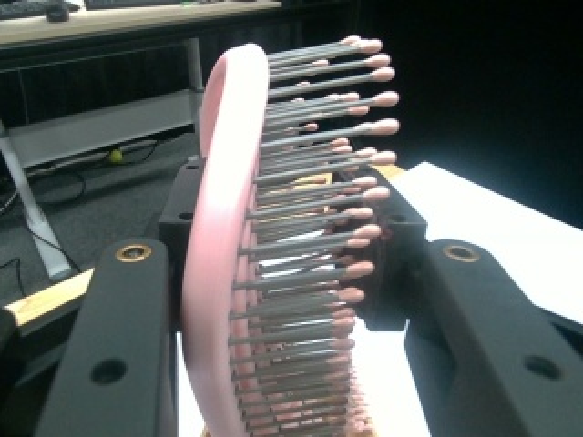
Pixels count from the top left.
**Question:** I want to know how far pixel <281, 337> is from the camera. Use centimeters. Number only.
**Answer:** 8.9

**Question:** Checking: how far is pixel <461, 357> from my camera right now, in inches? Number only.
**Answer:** 2.5

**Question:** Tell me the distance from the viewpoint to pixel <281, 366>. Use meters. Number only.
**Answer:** 0.093

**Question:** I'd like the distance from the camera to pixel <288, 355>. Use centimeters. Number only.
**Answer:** 9.2

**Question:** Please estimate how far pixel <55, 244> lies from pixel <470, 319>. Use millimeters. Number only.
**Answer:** 1582

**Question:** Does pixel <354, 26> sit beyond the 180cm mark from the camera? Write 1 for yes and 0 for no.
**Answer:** 0

